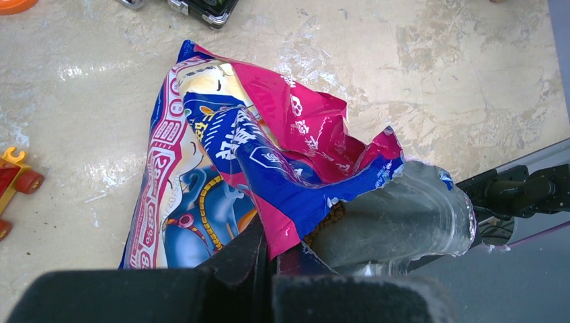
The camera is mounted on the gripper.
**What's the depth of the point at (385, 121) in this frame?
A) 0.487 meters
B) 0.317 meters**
A) 0.487 meters

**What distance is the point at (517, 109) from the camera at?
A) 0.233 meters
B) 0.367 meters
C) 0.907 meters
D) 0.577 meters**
D) 0.577 meters

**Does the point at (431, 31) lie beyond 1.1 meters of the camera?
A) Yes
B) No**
B) No

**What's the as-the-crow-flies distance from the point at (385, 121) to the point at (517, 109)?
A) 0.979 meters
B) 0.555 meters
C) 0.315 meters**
C) 0.315 meters

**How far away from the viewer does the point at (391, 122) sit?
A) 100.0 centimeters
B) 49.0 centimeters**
B) 49.0 centimeters

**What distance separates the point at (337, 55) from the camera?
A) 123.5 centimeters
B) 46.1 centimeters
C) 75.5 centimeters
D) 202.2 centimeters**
B) 46.1 centimeters

